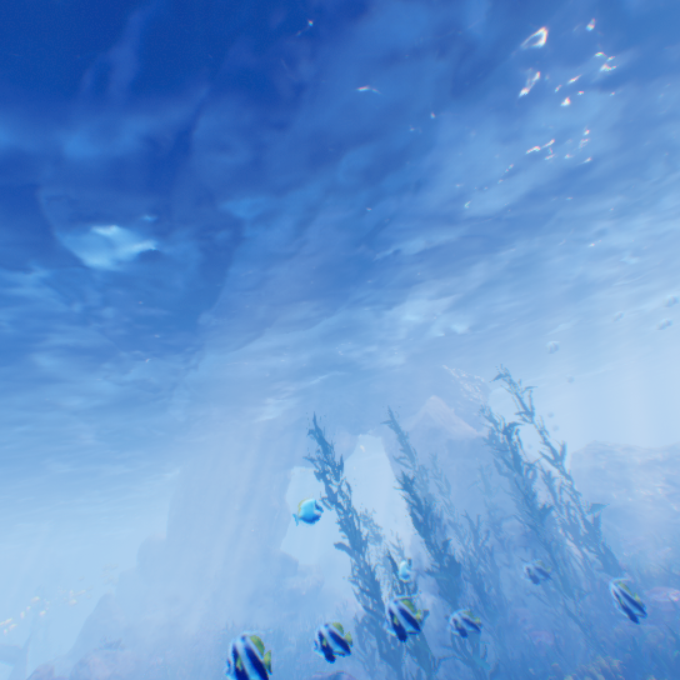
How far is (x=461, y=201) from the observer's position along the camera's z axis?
482 inches

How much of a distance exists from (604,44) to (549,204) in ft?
17.0

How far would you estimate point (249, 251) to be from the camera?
1129 centimetres

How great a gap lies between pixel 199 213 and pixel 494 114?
726cm

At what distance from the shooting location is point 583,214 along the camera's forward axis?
589 inches

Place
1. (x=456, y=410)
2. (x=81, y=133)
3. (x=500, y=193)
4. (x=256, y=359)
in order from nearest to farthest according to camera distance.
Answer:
(x=81, y=133), (x=500, y=193), (x=256, y=359), (x=456, y=410)

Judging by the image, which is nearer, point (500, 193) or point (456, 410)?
point (500, 193)

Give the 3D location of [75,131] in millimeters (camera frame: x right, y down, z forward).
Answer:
(-4754, -3712, 7087)

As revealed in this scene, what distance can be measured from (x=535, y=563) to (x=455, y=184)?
376 inches

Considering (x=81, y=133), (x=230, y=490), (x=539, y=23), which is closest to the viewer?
(x=81, y=133)

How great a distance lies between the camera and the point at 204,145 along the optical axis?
8107 mm

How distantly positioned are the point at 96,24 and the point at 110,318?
26.4 ft

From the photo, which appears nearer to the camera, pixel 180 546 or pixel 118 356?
pixel 118 356

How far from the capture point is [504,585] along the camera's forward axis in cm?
1620

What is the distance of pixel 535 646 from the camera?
35.8 ft

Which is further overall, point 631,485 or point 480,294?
point 631,485

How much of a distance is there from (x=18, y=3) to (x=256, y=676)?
8.83 metres

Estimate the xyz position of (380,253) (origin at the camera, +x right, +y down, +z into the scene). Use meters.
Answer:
(1.28, -2.80, 13.30)

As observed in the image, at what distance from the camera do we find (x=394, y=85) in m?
8.31

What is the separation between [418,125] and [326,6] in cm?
331

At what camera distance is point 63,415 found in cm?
1697

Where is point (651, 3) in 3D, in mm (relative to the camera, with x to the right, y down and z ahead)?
(6081, -6580, 8564)

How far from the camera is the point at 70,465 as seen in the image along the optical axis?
2333 cm
